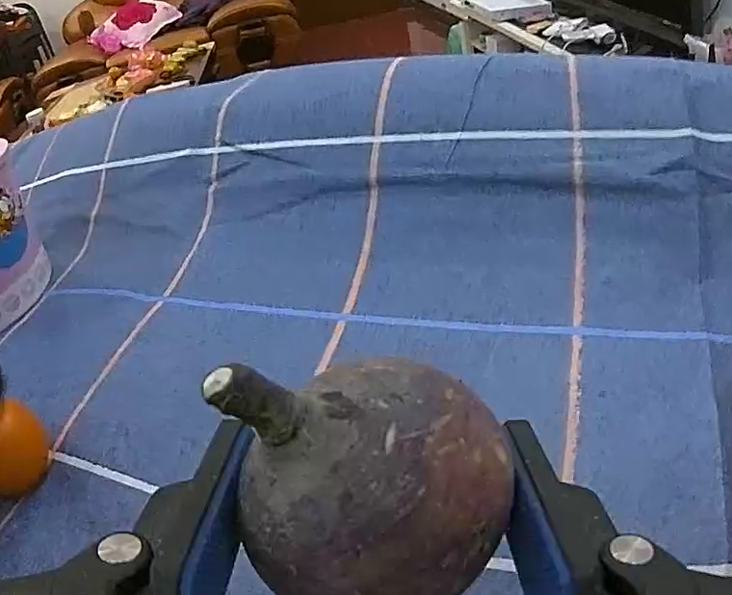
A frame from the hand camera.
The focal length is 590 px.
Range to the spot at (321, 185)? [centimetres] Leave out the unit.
27.5

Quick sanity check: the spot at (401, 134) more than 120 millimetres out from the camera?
Yep

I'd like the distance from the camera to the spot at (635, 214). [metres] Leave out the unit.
0.223

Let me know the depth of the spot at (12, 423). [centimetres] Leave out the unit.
18.1

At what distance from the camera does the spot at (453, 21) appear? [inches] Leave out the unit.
133.9

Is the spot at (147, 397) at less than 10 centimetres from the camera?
Nope

